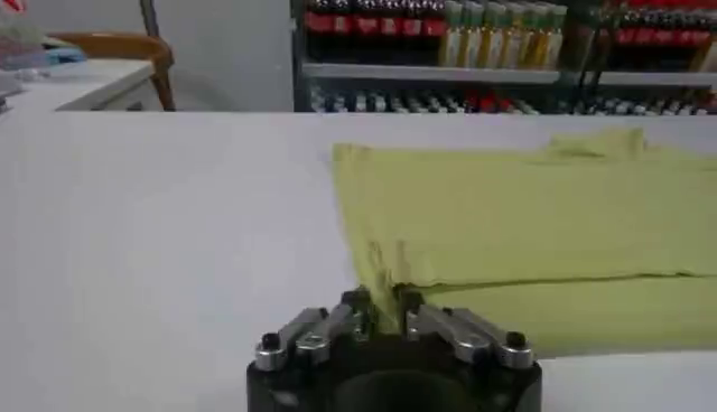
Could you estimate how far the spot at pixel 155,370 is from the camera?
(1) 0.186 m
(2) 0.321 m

(1) 0.186 m

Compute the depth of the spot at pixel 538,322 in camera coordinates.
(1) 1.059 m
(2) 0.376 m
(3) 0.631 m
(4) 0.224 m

(4) 0.224 m

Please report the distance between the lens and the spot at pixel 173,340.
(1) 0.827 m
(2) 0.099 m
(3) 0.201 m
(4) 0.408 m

(3) 0.201 m

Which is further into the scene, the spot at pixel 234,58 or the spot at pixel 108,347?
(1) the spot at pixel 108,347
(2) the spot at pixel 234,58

(2) the spot at pixel 234,58

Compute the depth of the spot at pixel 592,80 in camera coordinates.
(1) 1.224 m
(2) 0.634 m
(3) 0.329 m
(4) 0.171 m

(1) 1.224 m

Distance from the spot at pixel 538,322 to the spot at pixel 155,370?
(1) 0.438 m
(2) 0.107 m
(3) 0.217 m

(3) 0.217 m

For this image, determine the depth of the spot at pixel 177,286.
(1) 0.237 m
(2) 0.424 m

(1) 0.237 m

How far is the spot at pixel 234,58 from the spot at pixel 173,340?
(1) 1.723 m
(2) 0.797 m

(1) 1.723 m

